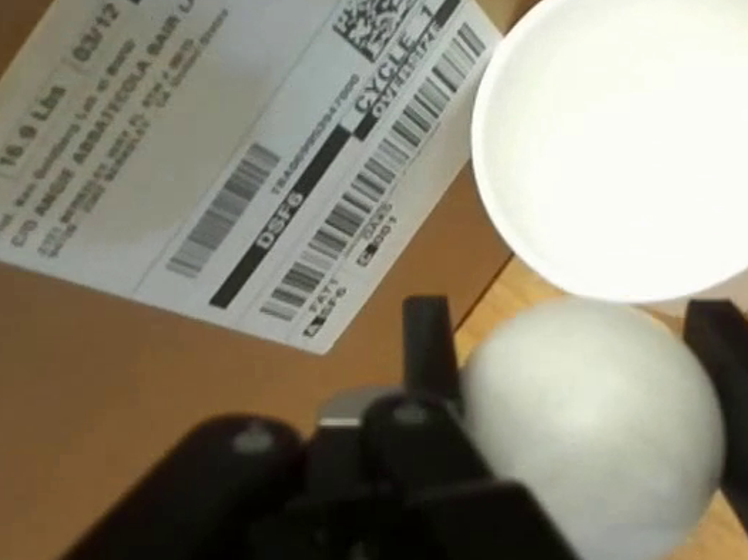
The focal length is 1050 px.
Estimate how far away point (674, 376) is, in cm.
14.7
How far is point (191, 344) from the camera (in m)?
0.253
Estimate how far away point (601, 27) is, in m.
0.281
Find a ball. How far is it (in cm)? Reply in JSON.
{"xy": [590, 405], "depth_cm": 14.1}
